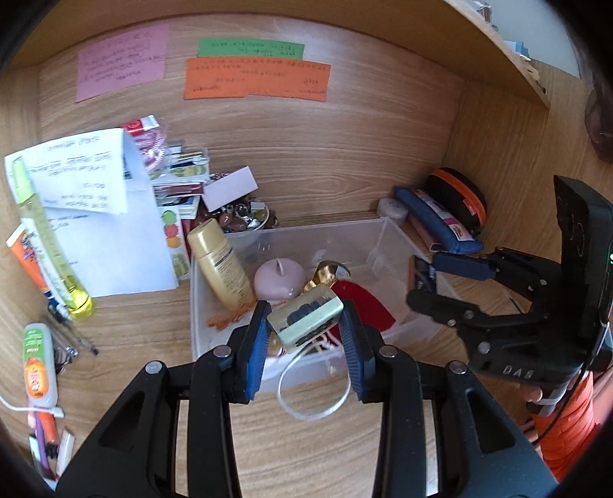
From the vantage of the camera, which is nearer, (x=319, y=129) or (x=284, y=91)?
(x=284, y=91)

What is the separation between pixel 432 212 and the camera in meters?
0.392

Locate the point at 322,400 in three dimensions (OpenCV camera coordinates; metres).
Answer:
(0.015, 0.147, 0.192)

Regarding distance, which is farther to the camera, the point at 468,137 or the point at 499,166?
the point at 468,137

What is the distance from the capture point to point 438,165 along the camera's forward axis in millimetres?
470

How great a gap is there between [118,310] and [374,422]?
32.4 cm

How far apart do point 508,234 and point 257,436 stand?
0.506m

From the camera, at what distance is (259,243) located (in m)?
0.272

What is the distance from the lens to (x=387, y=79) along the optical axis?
31.1cm

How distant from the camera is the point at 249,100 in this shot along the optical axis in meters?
0.277

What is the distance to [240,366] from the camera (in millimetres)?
73

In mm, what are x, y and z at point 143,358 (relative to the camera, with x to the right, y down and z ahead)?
(-176, 119, 188)

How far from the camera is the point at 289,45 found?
0.778ft

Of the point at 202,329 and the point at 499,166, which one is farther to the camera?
the point at 499,166

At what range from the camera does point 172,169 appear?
22.7cm

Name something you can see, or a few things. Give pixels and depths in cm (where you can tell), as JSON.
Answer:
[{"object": "clear plastic bin", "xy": [394, 239]}, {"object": "yellow spray bottle", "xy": [50, 245]}, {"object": "small pale-green clear box", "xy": [305, 318]}, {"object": "gold bottle", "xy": [222, 264], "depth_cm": 22.4}, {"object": "red pouch", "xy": [364, 304], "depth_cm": 20.2}]

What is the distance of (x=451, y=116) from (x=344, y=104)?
0.275 m

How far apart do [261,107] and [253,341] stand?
12.52 inches
